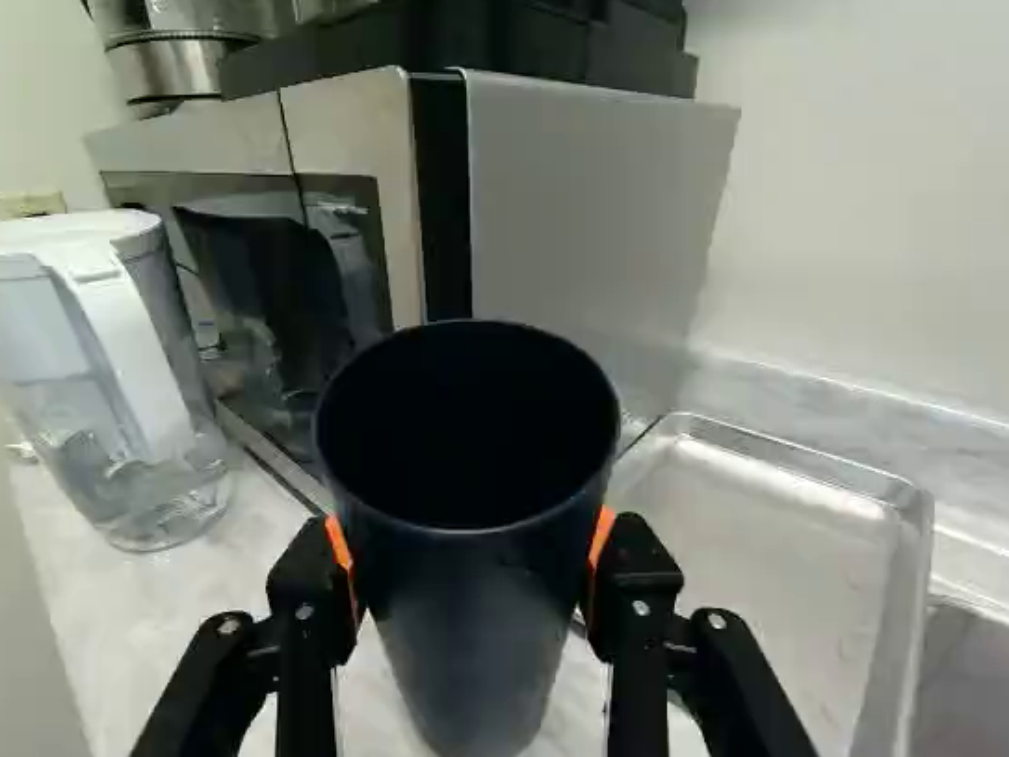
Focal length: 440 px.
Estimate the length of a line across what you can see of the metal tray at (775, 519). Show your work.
Real size ≈ 30.4 cm
Edge pixels: (678, 412), (917, 675)
Size in pixels = √((917 − 678)² + (675 − 412)²) = 355 px
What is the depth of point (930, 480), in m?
0.407
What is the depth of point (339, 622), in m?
0.129
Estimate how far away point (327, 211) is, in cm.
20.5
